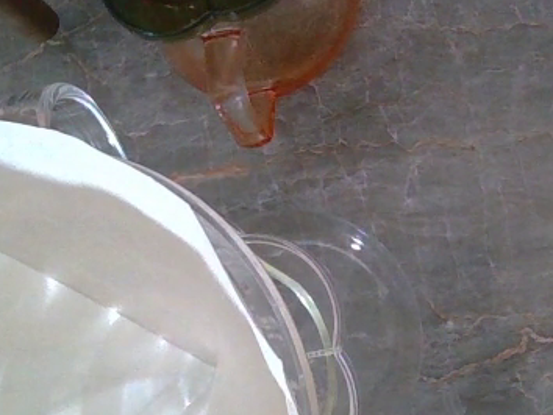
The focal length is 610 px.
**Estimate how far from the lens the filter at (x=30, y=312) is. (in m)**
0.143 m

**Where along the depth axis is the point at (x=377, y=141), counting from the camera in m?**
0.288 m

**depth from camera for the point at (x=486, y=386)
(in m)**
0.262 m

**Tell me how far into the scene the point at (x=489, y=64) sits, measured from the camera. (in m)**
0.276 m

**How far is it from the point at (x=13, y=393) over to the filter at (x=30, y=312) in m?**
0.020 m

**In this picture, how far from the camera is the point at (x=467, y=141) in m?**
0.275 m

